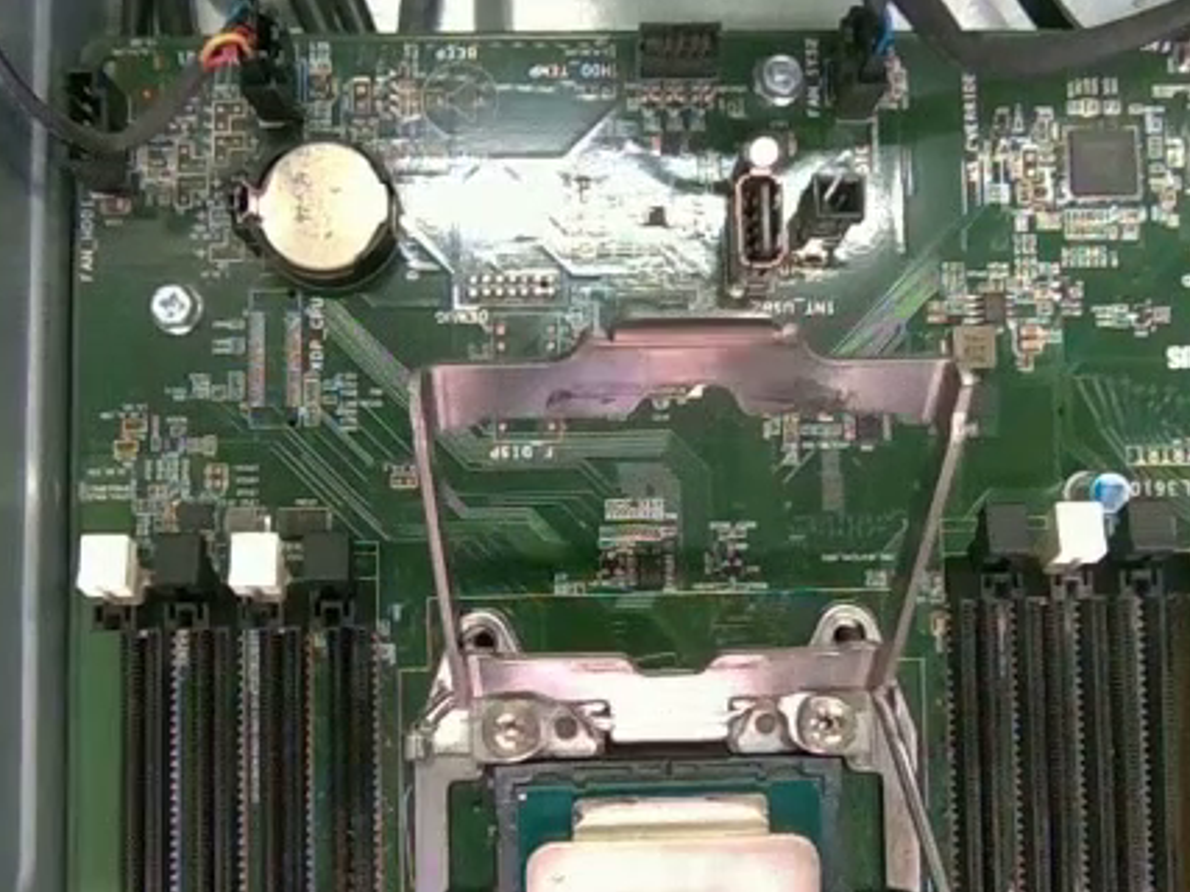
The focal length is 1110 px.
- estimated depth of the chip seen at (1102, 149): 6.9 inches
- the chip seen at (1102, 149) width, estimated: 0.5 inches
